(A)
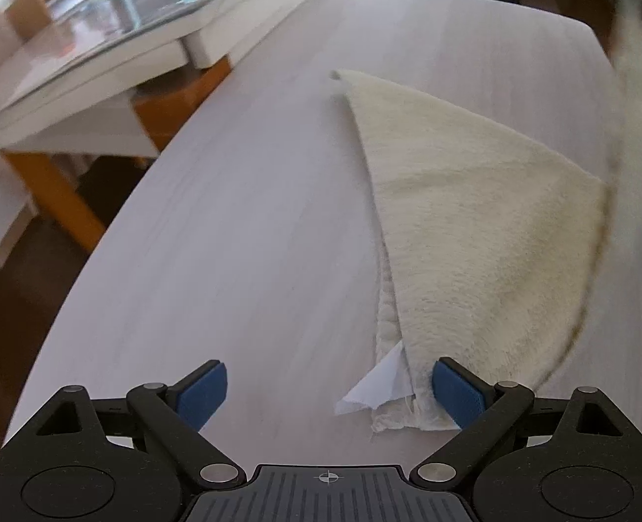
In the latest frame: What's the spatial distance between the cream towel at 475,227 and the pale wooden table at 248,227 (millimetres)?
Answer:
133
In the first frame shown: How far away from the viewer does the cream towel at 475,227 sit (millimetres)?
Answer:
190
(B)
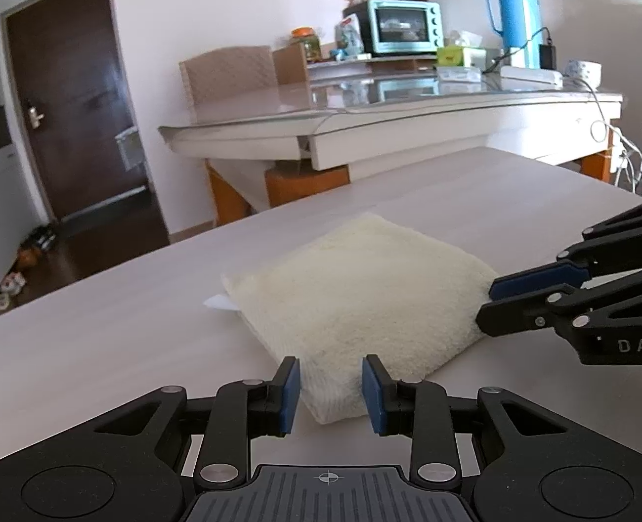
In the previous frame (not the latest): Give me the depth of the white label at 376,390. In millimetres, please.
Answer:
158
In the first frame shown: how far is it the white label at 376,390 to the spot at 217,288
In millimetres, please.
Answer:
104
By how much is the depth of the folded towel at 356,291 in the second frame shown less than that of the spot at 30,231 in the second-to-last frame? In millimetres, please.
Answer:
1110
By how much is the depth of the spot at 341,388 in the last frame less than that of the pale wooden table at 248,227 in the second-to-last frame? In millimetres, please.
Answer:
62
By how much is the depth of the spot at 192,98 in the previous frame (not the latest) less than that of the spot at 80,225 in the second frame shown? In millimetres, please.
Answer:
2289
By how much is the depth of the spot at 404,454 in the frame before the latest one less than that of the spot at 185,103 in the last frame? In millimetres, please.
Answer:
1448
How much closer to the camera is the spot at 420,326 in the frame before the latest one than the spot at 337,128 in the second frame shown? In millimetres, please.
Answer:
220
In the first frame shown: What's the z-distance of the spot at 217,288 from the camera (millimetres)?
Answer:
203
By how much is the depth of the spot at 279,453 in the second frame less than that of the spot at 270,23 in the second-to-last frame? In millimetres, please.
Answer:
228
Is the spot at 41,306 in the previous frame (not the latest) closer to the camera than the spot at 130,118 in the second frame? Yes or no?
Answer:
yes
